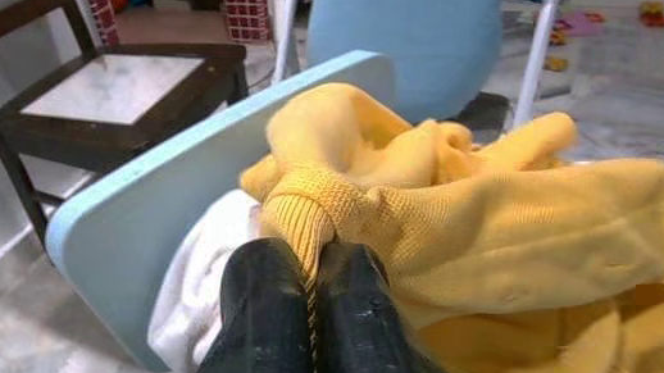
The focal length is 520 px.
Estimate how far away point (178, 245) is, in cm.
43.6
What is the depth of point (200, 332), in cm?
36.2
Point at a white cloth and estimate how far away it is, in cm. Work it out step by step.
Location: (185, 321)
Opposite edges: (168, 363), (237, 189)
Size in the image = sqrt((237 - 168)^2 + (363 - 189)^2) = 187 px
Physical size: about 14.4 cm
Distance = focal length * physical size / size in the image = 520 * 14.4 / 187 = 40.0 cm
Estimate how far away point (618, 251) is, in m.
0.204
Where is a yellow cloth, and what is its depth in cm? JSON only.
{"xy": [530, 263], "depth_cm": 17.7}
